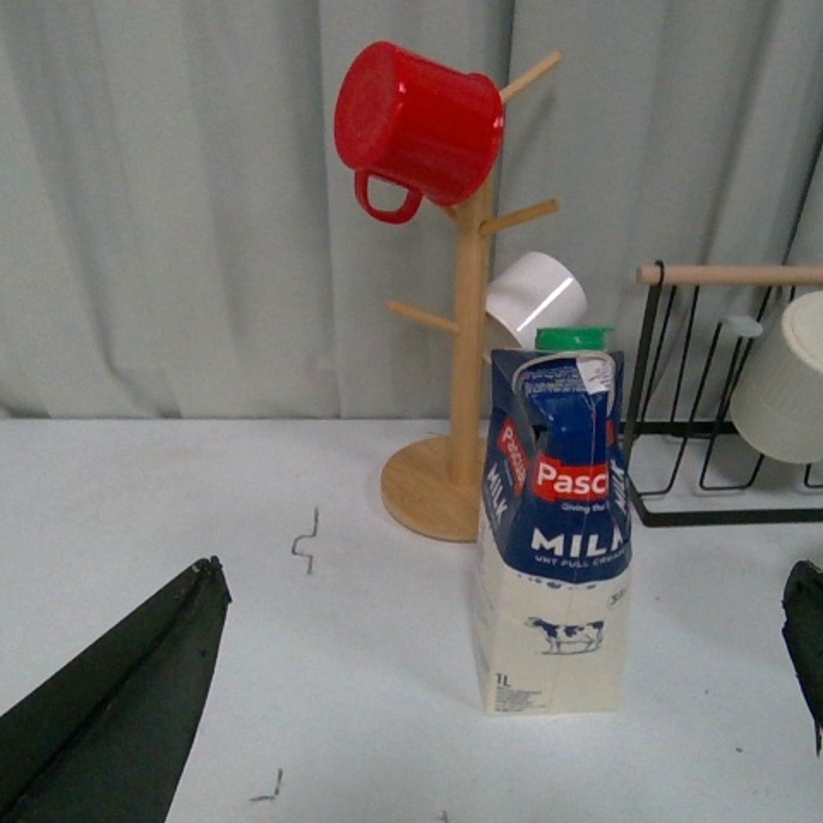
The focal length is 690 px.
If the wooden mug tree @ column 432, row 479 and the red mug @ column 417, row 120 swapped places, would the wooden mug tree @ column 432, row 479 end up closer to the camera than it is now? yes
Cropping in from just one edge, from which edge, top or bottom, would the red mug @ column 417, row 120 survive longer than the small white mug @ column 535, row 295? bottom
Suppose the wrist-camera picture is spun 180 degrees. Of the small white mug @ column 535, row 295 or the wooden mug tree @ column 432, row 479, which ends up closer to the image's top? the wooden mug tree
